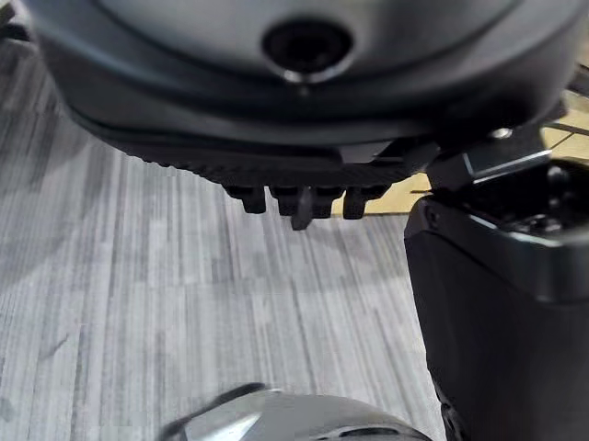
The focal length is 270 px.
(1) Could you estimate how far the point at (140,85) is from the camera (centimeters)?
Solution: 4.5 centimetres
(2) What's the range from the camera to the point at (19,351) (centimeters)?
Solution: 48.3 centimetres
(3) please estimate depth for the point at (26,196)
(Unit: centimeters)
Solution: 58.9 centimetres
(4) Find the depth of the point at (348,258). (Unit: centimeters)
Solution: 79.1 centimetres
